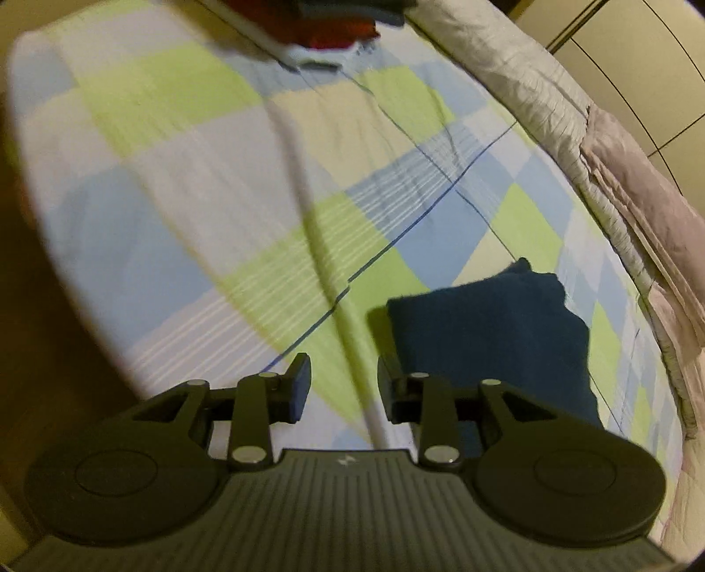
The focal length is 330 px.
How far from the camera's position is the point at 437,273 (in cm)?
33.9

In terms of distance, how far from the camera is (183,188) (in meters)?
0.242

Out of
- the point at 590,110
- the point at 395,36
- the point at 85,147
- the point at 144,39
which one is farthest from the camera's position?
the point at 590,110

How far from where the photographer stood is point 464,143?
0.466 metres

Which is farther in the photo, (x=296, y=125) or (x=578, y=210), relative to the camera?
(x=578, y=210)

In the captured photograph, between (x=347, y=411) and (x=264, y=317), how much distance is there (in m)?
0.096

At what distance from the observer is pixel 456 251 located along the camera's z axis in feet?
1.201

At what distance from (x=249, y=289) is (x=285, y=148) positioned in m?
0.155

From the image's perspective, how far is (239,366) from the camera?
0.708ft

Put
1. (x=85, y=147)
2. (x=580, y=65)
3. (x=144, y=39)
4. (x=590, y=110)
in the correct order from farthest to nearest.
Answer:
1. (x=580, y=65)
2. (x=590, y=110)
3. (x=144, y=39)
4. (x=85, y=147)

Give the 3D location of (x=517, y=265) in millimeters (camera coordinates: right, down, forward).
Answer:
(220, -26, 396)

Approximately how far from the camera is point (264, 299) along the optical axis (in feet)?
0.794

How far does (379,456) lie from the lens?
0.204 ft

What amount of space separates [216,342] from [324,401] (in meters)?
0.091

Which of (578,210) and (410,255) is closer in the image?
(410,255)

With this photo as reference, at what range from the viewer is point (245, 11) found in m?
0.300

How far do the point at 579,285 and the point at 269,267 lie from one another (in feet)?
1.721

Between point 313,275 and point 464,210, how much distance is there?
0.781 ft

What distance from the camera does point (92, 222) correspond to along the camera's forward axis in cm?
19.8

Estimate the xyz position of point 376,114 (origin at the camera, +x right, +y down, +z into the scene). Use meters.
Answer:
(0.034, -0.226, 0.396)

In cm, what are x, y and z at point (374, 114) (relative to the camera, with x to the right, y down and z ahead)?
(3.1, -22.3, 39.2)

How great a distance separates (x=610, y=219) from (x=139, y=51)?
94.0 cm

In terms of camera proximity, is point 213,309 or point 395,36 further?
point 395,36
